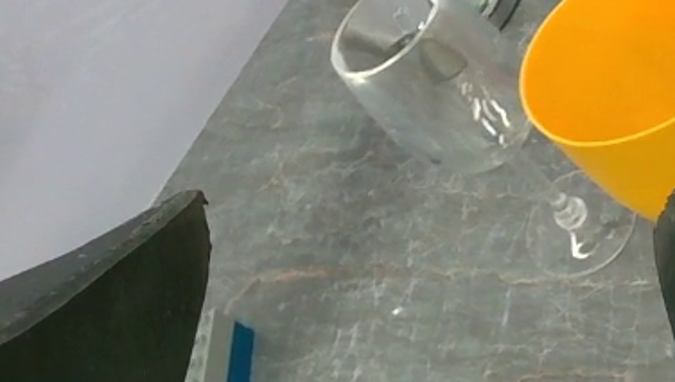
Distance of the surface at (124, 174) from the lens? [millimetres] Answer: Roughly 849 mm
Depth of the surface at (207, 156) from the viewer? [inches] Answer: Roughly 29.9 in
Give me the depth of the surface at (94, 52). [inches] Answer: Roughly 31.7 in
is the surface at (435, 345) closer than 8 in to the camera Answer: No
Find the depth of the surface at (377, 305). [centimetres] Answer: Roughly 49.9 cm
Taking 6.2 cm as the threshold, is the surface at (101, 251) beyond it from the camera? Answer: Yes
